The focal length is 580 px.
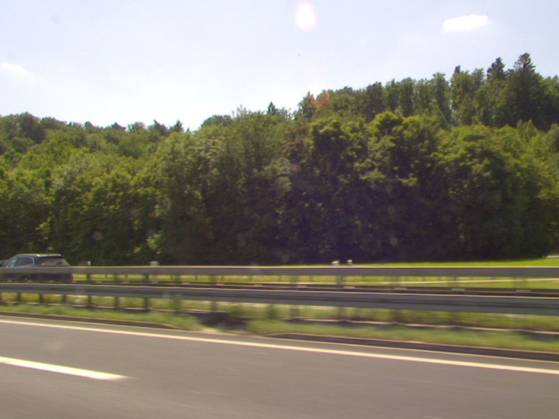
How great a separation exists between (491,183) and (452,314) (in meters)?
44.8

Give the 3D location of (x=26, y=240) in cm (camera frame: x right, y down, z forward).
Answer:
(-3149, 396, 7638)

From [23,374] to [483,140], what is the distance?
56.0 meters

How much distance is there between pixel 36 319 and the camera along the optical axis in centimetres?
1666

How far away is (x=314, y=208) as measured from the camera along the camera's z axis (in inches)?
2107

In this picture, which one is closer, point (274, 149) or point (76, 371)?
point (76, 371)

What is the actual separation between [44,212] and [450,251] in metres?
54.5

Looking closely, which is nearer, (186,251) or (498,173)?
(498,173)

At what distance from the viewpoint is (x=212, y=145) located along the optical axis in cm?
6136

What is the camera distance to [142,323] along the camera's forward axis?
15.2 m

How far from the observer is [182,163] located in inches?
2274

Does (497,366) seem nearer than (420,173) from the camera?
Yes

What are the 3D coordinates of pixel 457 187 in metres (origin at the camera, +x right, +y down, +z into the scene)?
(17.33, -2.09, 54.79)

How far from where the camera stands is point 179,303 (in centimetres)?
1530

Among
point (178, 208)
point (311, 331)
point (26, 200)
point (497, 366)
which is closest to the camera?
point (497, 366)

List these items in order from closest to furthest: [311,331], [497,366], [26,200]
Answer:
[497,366]
[311,331]
[26,200]

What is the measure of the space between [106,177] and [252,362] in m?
59.5

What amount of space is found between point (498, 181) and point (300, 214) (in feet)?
62.6

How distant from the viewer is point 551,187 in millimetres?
64807

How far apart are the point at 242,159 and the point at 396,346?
4914 centimetres

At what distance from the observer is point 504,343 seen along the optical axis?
31.3ft

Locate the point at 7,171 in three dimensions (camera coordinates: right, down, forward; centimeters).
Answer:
(-3337, -426, 7636)

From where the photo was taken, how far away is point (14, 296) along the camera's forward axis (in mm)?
22109
